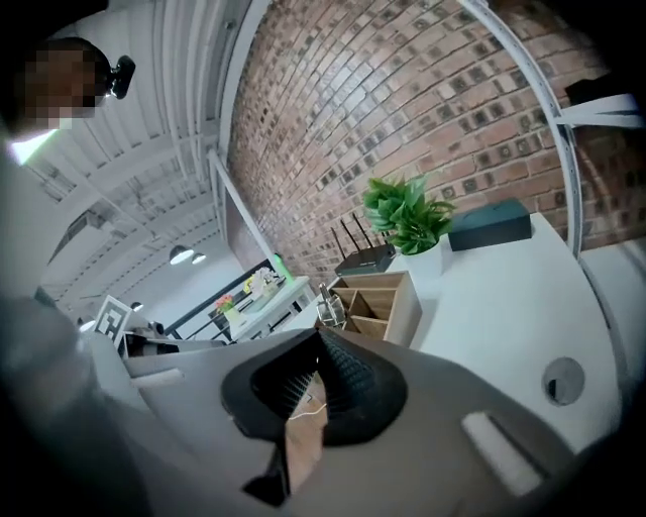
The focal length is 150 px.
Farther one, the point at 418,276 or the container at 382,300?
the point at 418,276
Out of the point at 329,129 and the point at 208,188, which is closer in?
the point at 329,129
At what distance from the camera does the point at 326,254 appear? Use cm.
115.4 centimetres
So how far away from us is the point at 400,329 in this picture? Use cm.
22.4 centimetres
